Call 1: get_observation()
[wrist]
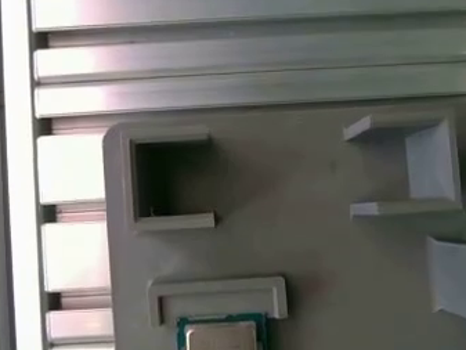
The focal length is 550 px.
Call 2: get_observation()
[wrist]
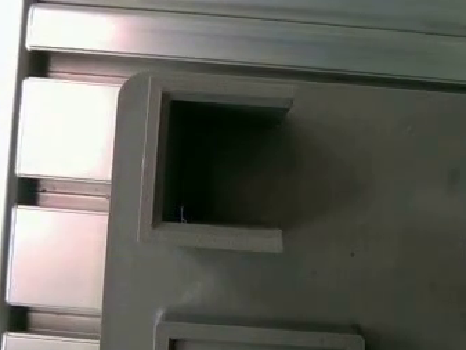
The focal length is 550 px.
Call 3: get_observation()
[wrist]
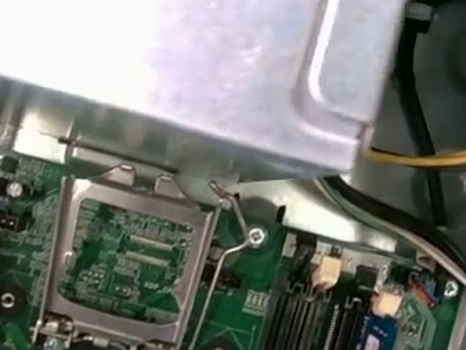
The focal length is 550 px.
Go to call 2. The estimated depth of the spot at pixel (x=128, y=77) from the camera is 173 mm.
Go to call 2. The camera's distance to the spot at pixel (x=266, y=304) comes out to 163 mm.
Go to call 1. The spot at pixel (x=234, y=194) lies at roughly 243 mm from the camera.
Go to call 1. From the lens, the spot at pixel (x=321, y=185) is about 245 mm away.
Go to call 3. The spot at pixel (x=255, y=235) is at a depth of 192 mm.
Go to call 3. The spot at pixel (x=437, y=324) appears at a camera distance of 199 mm.
